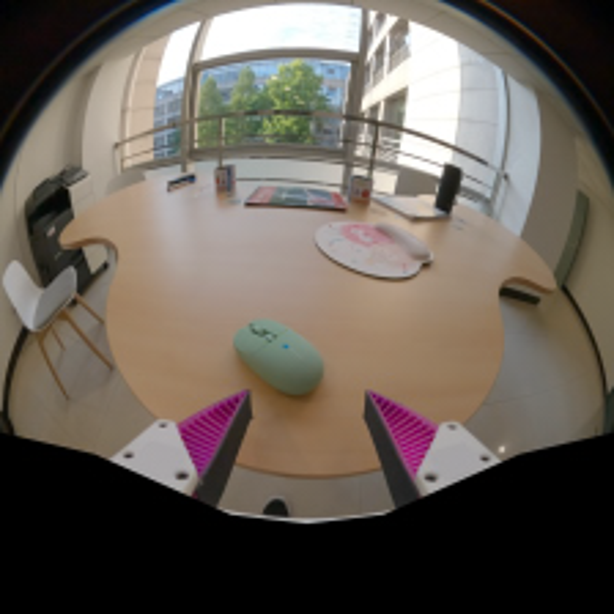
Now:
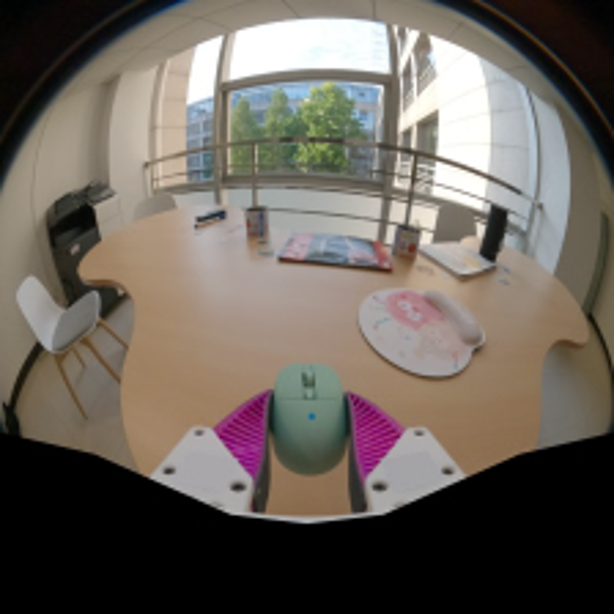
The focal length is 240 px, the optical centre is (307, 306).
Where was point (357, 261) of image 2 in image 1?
[315, 203]
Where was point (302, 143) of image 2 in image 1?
[267, 119]
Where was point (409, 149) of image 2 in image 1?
[373, 120]
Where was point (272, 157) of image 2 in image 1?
[237, 133]
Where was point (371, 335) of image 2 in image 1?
[326, 248]
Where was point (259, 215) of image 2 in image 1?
[226, 172]
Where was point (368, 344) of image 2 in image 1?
[324, 253]
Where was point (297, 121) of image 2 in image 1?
[263, 98]
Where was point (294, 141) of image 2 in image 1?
[259, 114]
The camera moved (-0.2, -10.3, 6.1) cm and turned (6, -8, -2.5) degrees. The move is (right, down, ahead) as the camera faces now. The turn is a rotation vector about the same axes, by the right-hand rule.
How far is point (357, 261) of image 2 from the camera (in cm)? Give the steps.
In image 1: (315, 203)
Lens distortion: too large to triangulate
Depth by eye ≈ 57.3 cm
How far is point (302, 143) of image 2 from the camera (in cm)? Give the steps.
In image 1: (267, 119)
Lens distortion: too large to triangulate
Depth by eye ≈ 165.5 cm
